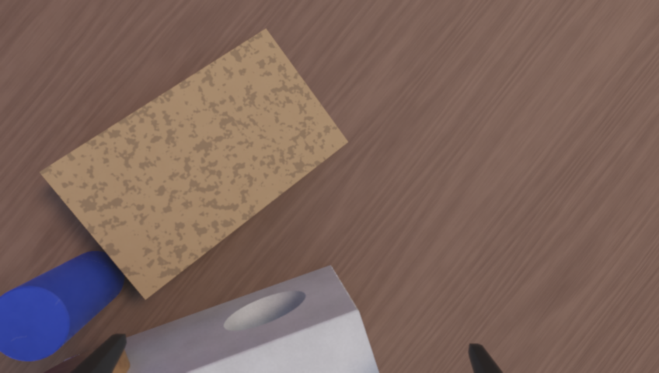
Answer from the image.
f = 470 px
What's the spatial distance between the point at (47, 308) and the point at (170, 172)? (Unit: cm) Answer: around 7.9 centimetres
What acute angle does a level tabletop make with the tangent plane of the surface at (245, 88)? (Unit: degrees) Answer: around 14 deg
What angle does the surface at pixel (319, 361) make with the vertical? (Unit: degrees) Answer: around 90 deg
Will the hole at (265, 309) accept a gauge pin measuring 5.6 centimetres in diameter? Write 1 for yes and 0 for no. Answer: 0
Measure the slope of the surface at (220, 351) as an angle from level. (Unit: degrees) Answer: around 90 deg
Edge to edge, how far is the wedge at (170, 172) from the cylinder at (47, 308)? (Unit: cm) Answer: around 0.9 centimetres
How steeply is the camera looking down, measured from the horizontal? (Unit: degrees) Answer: around 82 deg
